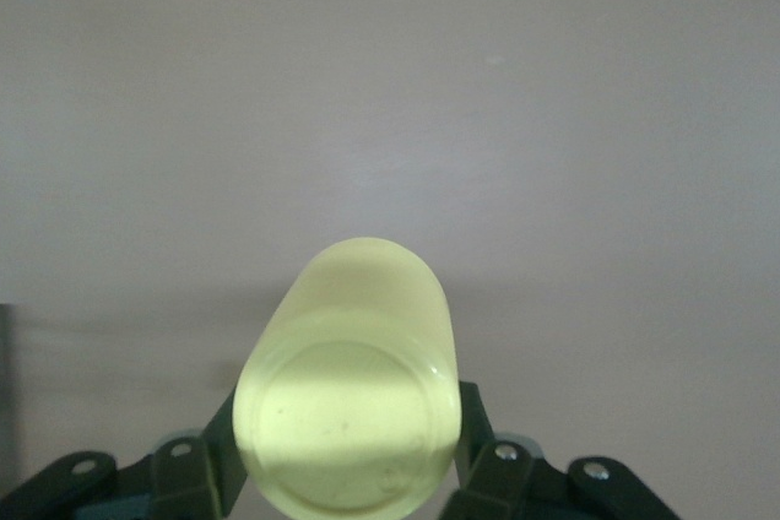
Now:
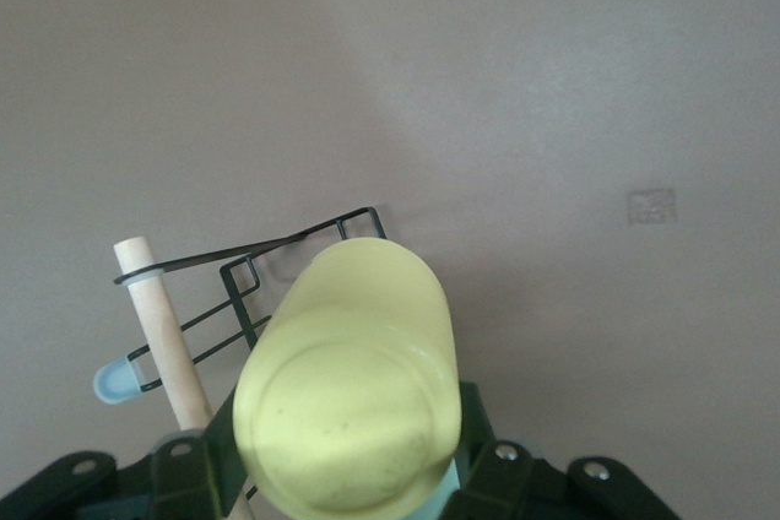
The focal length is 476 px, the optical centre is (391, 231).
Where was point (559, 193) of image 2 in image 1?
[162, 348]
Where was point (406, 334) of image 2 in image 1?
moved
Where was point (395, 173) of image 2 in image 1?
[28, 284]
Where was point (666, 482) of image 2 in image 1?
out of view
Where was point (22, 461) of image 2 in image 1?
out of view
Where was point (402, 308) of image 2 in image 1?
moved
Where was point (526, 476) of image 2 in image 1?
on the gripper
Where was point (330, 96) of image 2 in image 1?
out of view
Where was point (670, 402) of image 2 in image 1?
out of view
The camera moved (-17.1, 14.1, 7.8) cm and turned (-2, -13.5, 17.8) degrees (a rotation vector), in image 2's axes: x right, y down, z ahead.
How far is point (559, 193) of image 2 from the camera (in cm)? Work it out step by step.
In image 1: (162, 348)
Lens distortion: small
With the camera's turn undone = (162, 348) rotated by (2, 13.5, -17.8) degrees = (327, 366)
Parallax in x = 327 − 559 = -232 px
Pixels from centre = 327 − 391 = -64 px
Depth = (focal length × move right − pixels from centre × move ahead) / parallax = (476 × (-17.1) − (-64) × 7.8) / (-232) = (-8139.6 − (-499.2)) / (-232) = -7640.4 / (-232) = 32.9 cm
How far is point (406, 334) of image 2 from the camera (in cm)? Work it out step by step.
In image 1: it moved, so can't triangulate
Depth ≈ 12.1 cm
